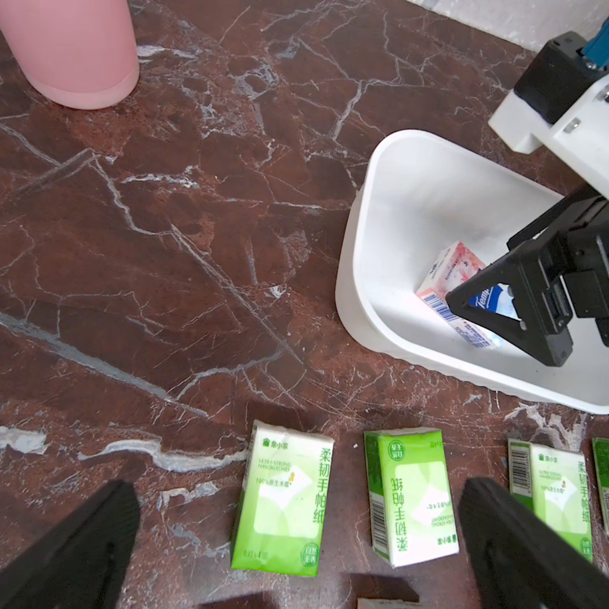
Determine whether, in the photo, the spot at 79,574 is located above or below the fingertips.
below

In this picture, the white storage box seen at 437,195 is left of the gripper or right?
right

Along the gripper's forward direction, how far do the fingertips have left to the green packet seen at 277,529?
5.9 centimetres

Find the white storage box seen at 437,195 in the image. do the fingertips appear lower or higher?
lower

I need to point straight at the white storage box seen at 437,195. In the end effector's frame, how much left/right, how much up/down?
12.3 centimetres right, 3.1 centimetres up

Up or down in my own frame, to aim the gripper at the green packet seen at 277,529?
down

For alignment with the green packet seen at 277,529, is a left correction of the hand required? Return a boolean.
true

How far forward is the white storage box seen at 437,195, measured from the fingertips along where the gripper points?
24.7 centimetres

